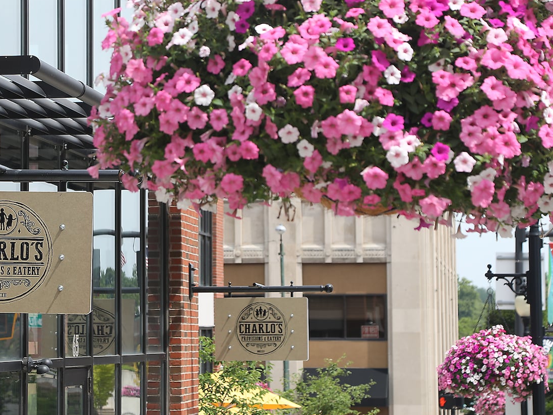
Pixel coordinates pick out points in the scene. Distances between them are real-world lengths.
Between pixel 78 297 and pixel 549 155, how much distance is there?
541 centimetres

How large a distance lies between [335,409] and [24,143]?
22018mm

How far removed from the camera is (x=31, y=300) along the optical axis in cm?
768

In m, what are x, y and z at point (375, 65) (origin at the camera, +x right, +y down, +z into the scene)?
(0.27, -0.38, 2.82)

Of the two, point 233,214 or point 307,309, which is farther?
point 307,309

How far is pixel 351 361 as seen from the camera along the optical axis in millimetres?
38580

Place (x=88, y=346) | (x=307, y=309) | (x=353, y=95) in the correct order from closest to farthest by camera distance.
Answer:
(x=353, y=95) → (x=88, y=346) → (x=307, y=309)

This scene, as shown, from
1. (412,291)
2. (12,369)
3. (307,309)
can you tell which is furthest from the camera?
(412,291)

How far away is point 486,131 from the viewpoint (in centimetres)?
280

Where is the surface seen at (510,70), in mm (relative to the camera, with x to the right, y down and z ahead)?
(622, -364, 2802)

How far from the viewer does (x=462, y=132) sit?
9.20 ft

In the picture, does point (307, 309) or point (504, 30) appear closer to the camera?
point (504, 30)

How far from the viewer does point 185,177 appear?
3.10 metres

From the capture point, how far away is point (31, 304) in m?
7.65

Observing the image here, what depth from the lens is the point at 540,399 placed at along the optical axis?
1582cm

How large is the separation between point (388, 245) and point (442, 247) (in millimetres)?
10163

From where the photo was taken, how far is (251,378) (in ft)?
68.9

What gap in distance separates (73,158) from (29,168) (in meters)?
1.33

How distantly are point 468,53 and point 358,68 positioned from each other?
0.99 ft

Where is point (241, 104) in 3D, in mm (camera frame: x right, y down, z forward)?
(-97, -282, 2864)

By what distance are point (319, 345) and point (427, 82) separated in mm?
39425

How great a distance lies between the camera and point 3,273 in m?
7.71

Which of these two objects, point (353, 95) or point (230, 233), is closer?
point (353, 95)
